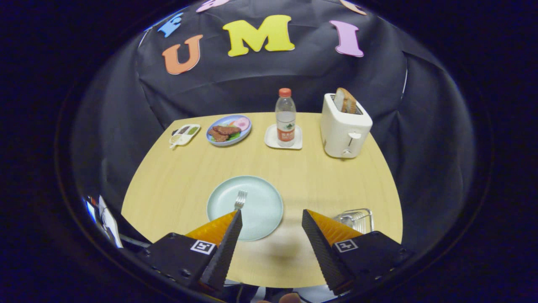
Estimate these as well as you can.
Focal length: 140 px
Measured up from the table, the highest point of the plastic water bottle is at 231 mm.
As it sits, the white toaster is 175 mm tall.
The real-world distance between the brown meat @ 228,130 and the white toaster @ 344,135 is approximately 428 mm.
